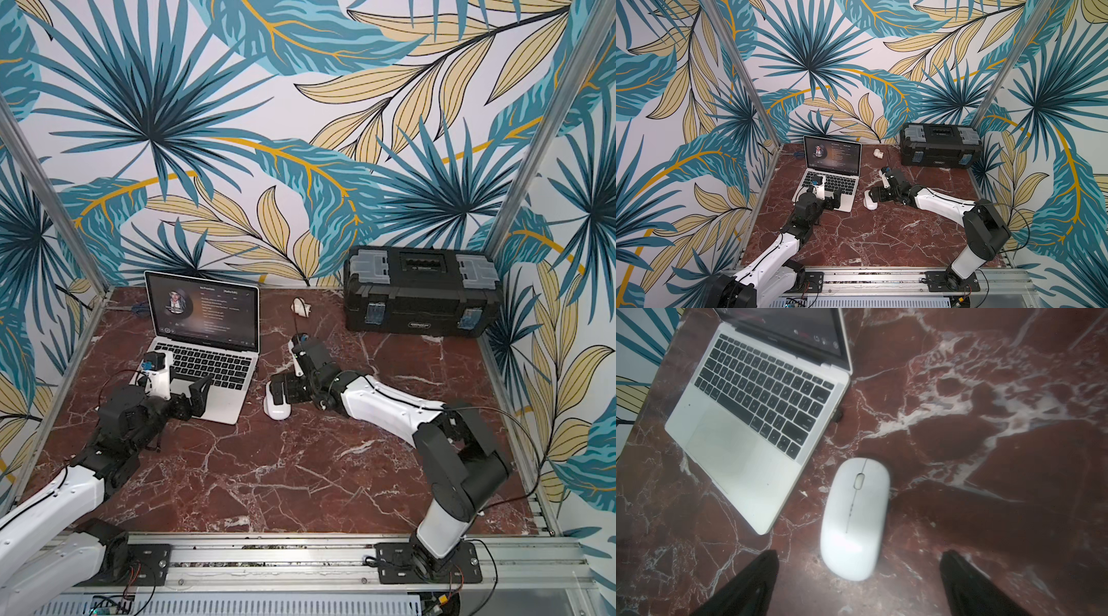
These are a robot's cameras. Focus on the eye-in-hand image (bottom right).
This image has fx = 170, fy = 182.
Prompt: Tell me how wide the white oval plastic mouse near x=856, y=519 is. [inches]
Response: In reality, the white oval plastic mouse near x=856, y=519 is 2.4 inches wide.

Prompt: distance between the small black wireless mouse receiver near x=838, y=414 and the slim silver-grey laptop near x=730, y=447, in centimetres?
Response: Taking depth into account, the small black wireless mouse receiver near x=838, y=414 and the slim silver-grey laptop near x=730, y=447 are 17.7 centimetres apart.

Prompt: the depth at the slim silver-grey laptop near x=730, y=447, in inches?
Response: The range from the camera to the slim silver-grey laptop near x=730, y=447 is 10.1 inches.

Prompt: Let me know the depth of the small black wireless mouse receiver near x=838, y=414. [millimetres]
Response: From the lens, the small black wireless mouse receiver near x=838, y=414 is about 204 millimetres away.

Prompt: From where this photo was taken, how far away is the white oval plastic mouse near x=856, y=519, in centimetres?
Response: Relative to the camera, the white oval plastic mouse near x=856, y=519 sits at a depth of 16.0 centimetres.

